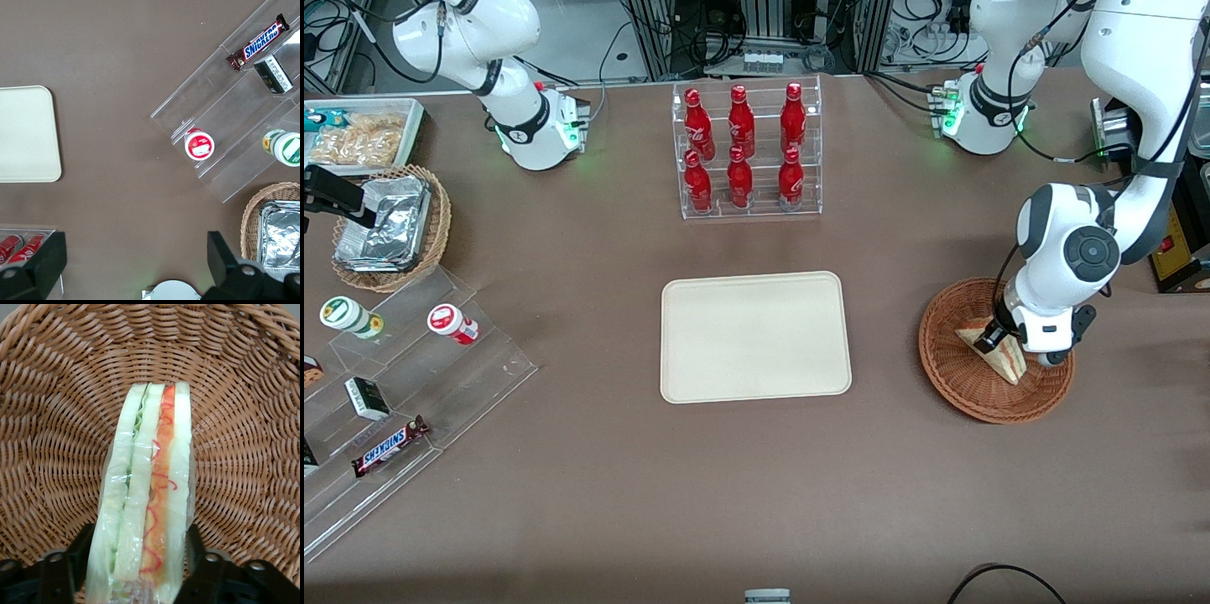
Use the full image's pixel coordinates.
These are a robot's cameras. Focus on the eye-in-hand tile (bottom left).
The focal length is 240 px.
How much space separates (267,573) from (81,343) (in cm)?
20.0

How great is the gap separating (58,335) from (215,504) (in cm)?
19.1

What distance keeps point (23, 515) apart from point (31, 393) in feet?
0.359

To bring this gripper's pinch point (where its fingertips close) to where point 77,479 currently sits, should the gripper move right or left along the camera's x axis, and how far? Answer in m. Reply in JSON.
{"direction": "left", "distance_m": 0.062}

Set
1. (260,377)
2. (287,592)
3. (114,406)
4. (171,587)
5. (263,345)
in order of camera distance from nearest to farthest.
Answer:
(287,592)
(171,587)
(263,345)
(260,377)
(114,406)

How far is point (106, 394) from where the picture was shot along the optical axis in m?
0.212

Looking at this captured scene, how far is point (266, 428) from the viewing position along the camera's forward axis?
0.209 metres

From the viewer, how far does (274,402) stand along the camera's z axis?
0.192 meters

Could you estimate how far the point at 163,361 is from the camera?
206 mm

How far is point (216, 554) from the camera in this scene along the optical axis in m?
0.114

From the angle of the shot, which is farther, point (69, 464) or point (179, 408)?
point (69, 464)

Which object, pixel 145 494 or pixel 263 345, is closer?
pixel 145 494

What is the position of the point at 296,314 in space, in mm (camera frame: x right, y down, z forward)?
(126, -120, 203)

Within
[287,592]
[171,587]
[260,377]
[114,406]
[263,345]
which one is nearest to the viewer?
[287,592]

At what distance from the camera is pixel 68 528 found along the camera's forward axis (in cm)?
24.0

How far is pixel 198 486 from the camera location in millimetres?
221

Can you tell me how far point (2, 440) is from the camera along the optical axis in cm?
20.8

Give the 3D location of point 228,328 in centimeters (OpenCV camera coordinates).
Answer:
(5.7, -9.1, 17.3)

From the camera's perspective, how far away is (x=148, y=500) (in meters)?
0.134

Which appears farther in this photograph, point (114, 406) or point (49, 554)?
point (114, 406)

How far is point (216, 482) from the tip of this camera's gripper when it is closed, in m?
0.091

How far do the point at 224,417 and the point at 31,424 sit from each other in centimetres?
17.4

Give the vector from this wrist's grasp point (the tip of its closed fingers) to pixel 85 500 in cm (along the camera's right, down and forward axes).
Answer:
(-5.6, -1.1, 6.9)

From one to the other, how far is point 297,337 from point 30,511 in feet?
0.842

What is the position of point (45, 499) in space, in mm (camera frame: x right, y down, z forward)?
(-100, 44, 237)

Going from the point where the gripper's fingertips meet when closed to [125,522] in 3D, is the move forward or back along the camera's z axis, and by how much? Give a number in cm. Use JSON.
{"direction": "back", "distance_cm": 3.6}

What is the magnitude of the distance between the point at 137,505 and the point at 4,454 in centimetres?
14.3
